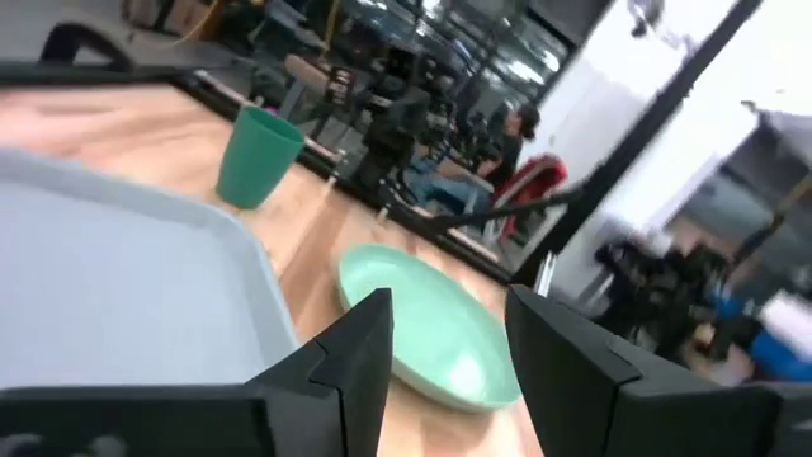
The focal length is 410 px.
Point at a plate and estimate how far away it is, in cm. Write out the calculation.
Position in the image: (452, 363)
Endpoints: (342, 256), (510, 403)
Size in pixels = sqrt((510 - 342)^2 + (403 - 256)^2) = 223 px
Real size ≈ 23.7 cm
Distance from the camera = focal length * real size / size in pixels = 410 * 23.7 / 223 = 43.6 cm
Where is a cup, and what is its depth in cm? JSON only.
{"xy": [267, 141], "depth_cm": 43.6}
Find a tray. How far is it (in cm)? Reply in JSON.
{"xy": [142, 300], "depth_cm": 28.9}
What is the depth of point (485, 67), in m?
4.63
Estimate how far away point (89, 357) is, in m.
0.23
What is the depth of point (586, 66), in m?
4.38
